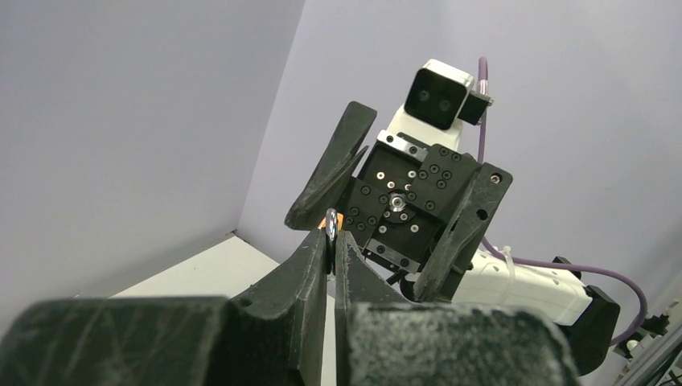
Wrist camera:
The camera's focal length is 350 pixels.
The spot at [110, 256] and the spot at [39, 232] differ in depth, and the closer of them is the spot at [39, 232].
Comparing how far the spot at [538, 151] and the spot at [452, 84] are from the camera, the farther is the spot at [538, 151].
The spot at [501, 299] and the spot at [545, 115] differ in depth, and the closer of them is the spot at [501, 299].
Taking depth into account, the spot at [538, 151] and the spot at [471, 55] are 25.9 centimetres apart.
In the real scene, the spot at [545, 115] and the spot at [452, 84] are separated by 61.9 centimetres, point to point.
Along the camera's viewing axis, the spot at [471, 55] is 76.8 centimetres out.
